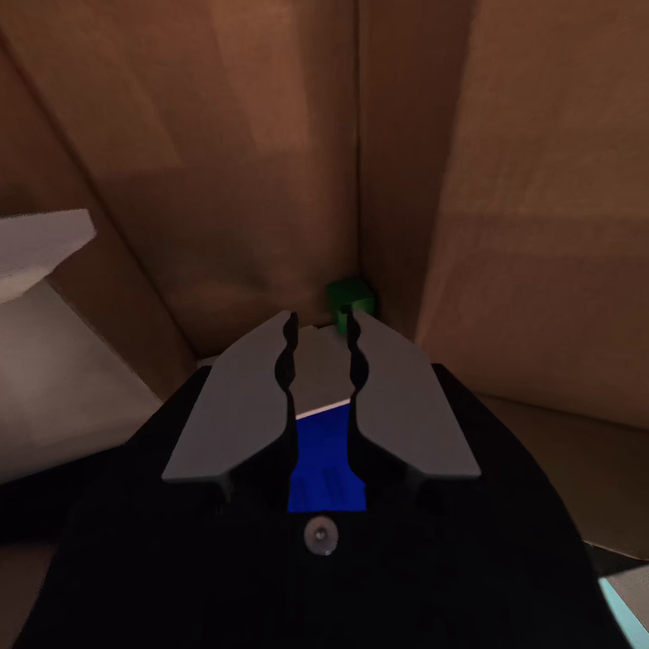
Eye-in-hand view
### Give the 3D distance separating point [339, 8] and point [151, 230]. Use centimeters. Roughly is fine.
10 centimeters.

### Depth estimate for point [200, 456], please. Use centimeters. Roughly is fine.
7 centimeters.

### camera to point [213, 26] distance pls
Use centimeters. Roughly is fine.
9 centimeters.

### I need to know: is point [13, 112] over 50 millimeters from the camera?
Yes.

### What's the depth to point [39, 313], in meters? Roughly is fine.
0.12 meters.

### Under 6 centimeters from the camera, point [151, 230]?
No.

